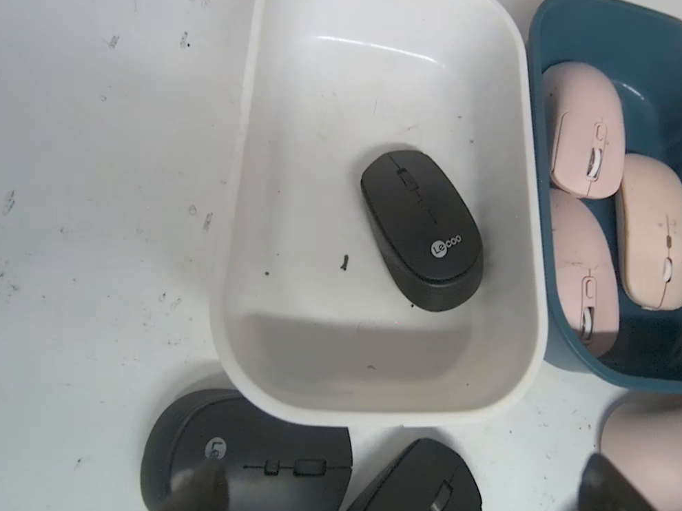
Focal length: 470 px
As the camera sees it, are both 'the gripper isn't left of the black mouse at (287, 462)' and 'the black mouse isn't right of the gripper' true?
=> Yes.
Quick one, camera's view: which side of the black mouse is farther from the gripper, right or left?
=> Left.
